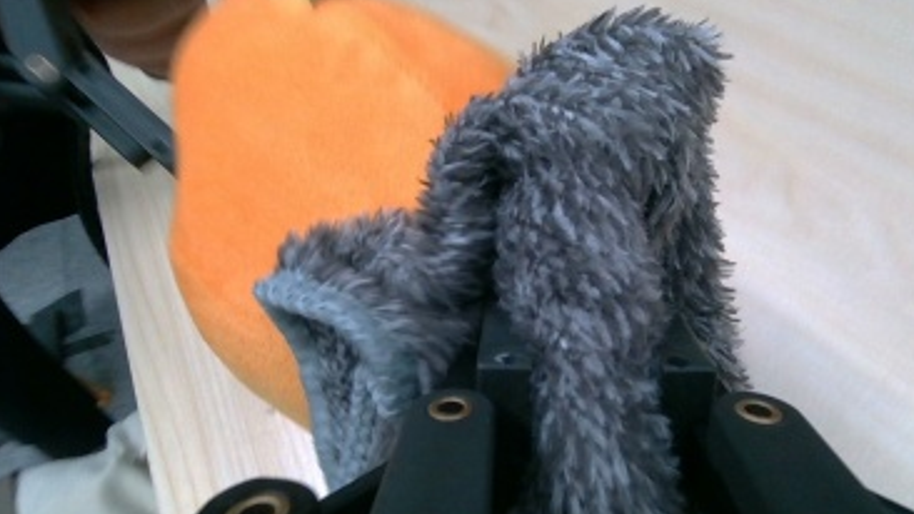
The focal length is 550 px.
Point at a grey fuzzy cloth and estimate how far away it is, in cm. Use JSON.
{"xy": [565, 223], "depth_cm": 7.7}
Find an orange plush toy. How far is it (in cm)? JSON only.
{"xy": [323, 86], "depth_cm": 13.3}
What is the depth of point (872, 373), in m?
0.158
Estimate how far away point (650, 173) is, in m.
0.083
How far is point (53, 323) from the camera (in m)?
1.239
